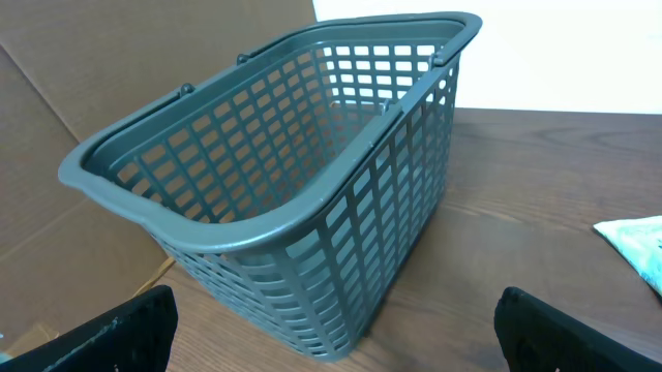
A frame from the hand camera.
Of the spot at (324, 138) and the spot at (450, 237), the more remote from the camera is the spot at (324, 138).
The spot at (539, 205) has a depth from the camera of 0.511 meters.
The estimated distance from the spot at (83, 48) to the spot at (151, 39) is 0.094 meters.
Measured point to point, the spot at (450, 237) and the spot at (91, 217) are 0.518 meters apart.
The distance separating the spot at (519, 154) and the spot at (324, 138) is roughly 0.361 meters.
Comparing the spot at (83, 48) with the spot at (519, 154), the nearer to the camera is the spot at (83, 48).
